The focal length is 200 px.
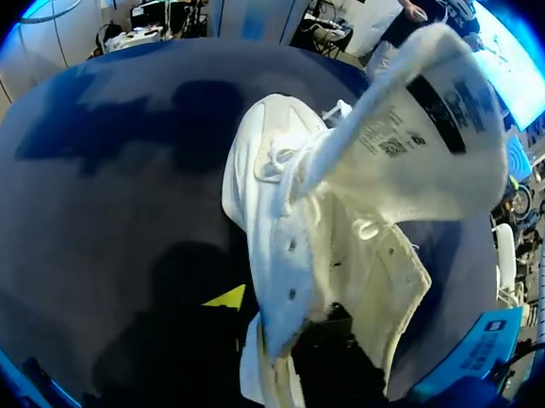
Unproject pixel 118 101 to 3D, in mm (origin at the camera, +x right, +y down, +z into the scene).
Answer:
(-211, -146, 187)

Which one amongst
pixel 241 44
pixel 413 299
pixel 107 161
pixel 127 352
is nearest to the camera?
pixel 413 299

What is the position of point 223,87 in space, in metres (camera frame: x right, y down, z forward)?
(-0.064, -0.159, 0.231)

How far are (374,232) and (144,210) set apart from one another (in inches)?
6.98

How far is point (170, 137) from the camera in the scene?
18.5 cm

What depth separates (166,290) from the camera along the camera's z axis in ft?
0.443

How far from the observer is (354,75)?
13.47 inches

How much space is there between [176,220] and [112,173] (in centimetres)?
9.4

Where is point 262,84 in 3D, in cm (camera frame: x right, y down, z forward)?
(-1.3, -17.2, 25.0)

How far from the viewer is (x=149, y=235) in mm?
147

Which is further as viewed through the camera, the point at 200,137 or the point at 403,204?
the point at 200,137

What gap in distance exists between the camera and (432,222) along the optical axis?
0.241 m

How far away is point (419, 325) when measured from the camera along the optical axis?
17.4 cm

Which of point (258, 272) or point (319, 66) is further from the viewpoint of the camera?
point (319, 66)

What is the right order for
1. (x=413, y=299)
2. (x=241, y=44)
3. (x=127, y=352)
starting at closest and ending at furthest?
1. (x=413, y=299)
2. (x=127, y=352)
3. (x=241, y=44)

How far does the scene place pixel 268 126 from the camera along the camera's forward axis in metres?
0.120

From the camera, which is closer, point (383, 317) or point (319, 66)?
point (383, 317)

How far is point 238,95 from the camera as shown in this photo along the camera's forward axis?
0.754 feet

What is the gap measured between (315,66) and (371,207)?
13.97 inches

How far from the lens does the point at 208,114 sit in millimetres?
207

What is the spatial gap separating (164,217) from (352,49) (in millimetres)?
3375

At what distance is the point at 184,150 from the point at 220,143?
38 millimetres

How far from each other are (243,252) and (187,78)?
0.249m
